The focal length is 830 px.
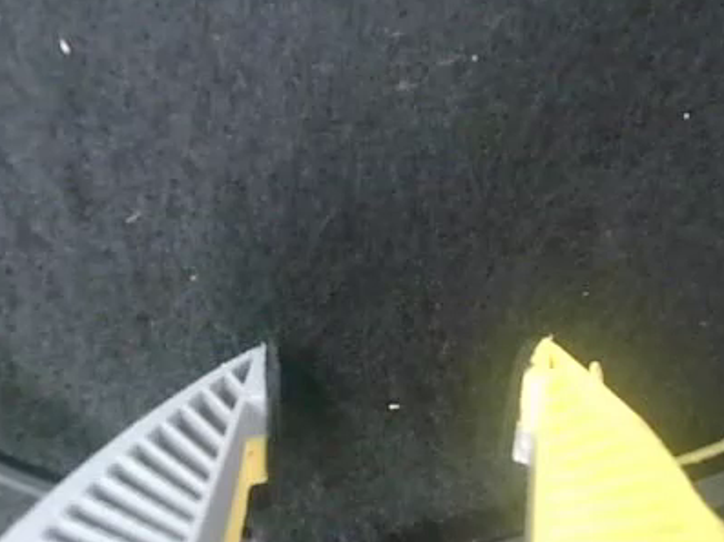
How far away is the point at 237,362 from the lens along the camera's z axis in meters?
0.11

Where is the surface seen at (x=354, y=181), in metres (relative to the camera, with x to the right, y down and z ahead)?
(-0.001, -0.013, 0.116)

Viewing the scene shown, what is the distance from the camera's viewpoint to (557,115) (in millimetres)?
116

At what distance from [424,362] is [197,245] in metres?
0.04

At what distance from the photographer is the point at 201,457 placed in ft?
0.31

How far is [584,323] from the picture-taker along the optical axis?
121mm

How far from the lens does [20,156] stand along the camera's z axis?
0.11m

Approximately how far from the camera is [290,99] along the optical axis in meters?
0.11

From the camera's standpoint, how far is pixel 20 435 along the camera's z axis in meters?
0.12

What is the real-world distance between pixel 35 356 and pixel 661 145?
0.308 ft

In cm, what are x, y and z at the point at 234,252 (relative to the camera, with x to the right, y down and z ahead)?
(-1.8, -0.3, 11.8)

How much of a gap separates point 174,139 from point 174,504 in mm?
50

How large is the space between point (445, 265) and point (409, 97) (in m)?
0.02

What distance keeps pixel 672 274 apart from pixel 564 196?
2.0cm

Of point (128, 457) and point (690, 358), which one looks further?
point (690, 358)

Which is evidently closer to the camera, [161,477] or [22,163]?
[161,477]

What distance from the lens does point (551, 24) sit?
0.11 metres

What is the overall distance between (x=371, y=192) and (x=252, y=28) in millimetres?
28

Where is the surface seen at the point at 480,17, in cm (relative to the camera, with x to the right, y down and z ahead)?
(1.6, -3.5, 11.3)

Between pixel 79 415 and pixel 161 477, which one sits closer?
pixel 161 477

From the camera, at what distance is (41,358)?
119 mm
